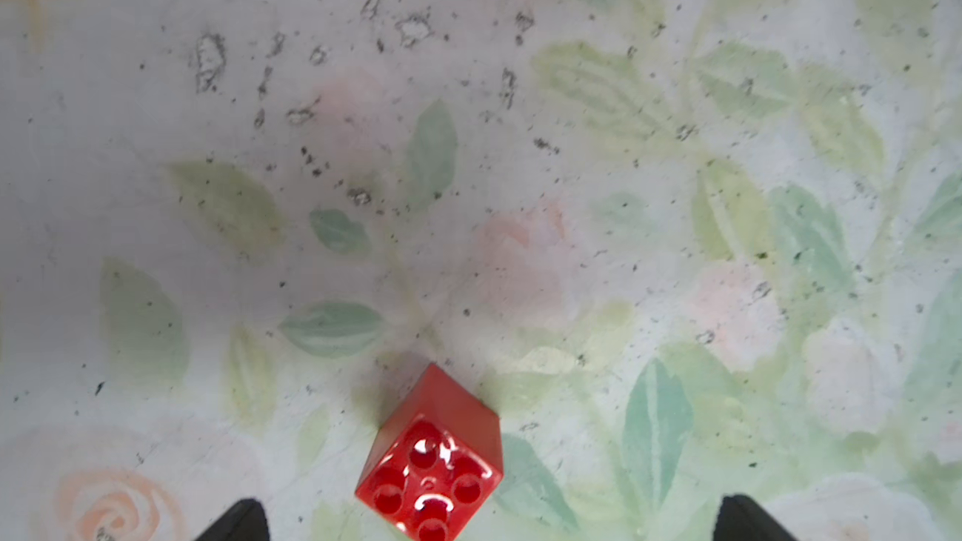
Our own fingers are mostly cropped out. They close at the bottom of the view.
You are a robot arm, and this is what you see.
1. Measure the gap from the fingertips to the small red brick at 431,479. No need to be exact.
6 centimetres
